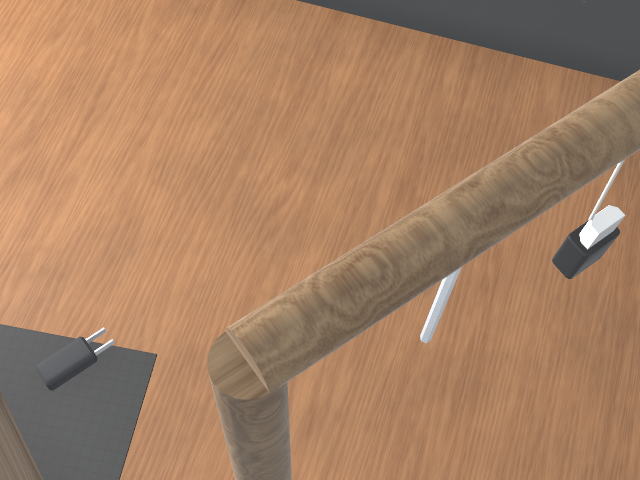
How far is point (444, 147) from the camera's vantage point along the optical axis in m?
0.844

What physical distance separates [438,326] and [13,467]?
13.75 inches

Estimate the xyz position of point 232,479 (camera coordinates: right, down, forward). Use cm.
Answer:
(-6.6, 18.0, 69.4)

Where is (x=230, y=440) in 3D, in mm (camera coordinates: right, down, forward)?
(-31, 69, 317)

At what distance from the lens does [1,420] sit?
2.078 ft

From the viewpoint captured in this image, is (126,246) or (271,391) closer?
(271,391)

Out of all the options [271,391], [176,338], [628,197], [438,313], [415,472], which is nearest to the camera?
[271,391]

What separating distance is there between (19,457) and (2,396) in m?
0.106

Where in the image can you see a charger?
(70, 360)

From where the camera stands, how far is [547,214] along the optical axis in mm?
811

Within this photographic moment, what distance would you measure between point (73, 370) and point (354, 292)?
19.34 inches

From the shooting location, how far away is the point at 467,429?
71.5 centimetres

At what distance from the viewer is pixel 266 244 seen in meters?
0.792

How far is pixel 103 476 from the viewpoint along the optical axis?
690 mm

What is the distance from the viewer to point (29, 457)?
2.223 feet

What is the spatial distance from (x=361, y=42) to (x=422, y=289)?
64.9cm

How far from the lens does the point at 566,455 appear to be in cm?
70.6

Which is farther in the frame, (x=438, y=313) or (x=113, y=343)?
(x=113, y=343)
